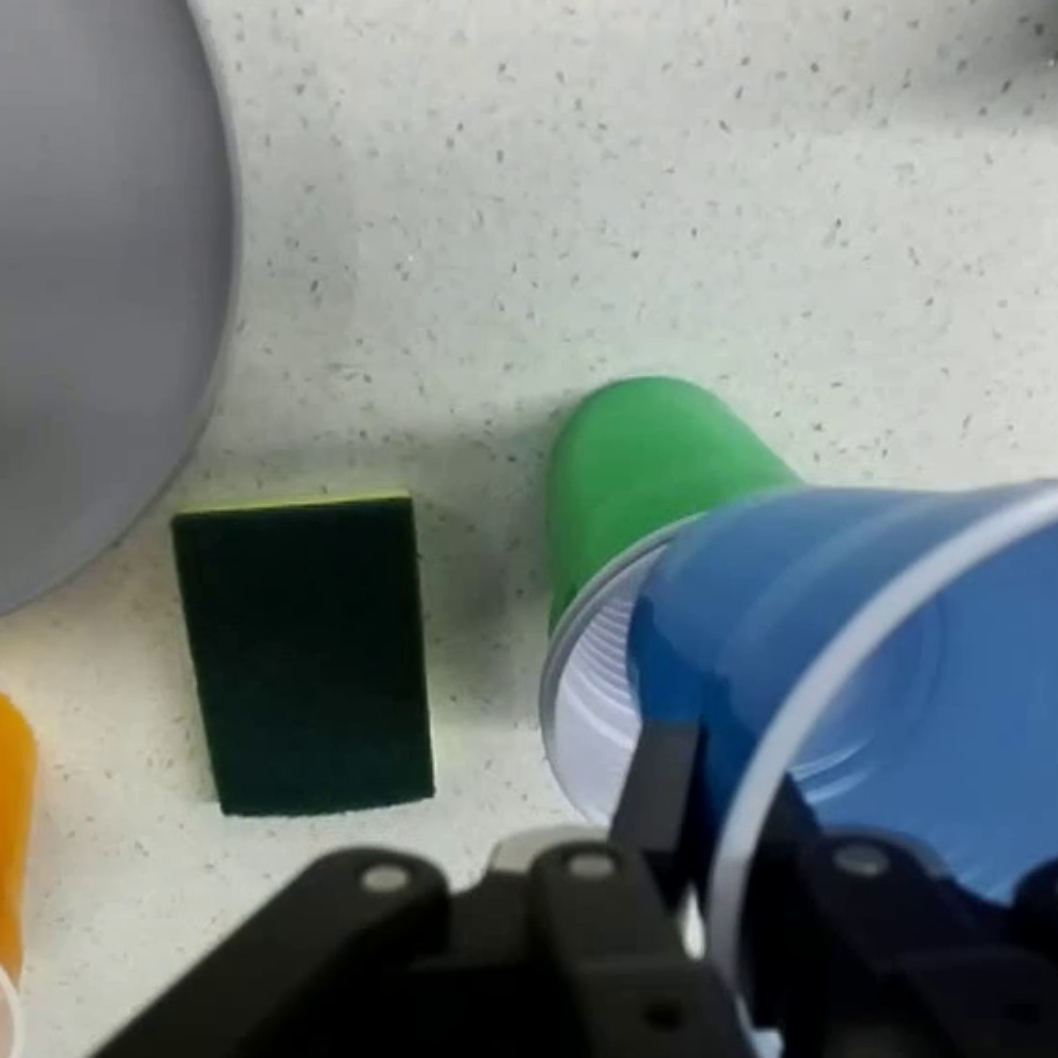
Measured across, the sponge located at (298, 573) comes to 7 centimeters.
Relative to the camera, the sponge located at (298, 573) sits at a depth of 40 centimeters.
